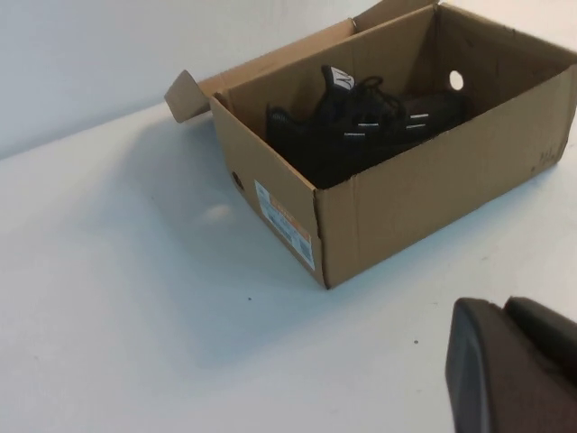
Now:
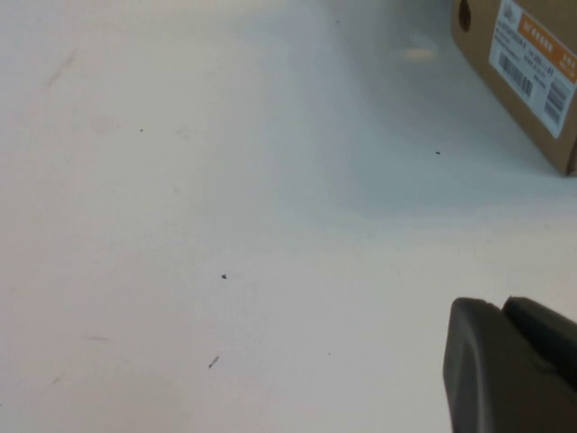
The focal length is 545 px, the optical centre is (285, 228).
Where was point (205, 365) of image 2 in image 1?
out of view
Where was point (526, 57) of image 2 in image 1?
[281, 220]
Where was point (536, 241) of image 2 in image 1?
[320, 346]
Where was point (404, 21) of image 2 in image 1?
[200, 181]
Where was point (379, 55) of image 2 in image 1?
[191, 221]
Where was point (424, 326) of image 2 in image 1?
out of view
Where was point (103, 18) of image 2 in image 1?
out of view
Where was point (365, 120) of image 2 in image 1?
[197, 286]
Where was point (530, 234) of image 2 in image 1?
[316, 342]
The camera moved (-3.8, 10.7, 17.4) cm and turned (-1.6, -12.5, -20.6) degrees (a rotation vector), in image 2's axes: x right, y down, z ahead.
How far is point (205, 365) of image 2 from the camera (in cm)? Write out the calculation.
Same point in image 1: out of view, so can't triangulate
Estimated depth ≈ 24.6 cm
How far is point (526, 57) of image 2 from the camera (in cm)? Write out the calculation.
Same point in image 1: (281, 220)
Lens distortion: small
Corrected for the turn = (281, 220) rotated by (1.6, 12.5, 20.6) degrees = (405, 225)
Disparity in y = 225 − 57 = 168 px
Pixels from centre = 225 − 228 = -3 px
Depth = (focal length × move down − pixels from centre × move ahead) ÷ disparity = (545 × 10.7 − (-3) × 17.4) ÷ 168 = (5831.5 − (-52.2)) ÷ 168 = 5883.7 ÷ 168 = 35.0 cm
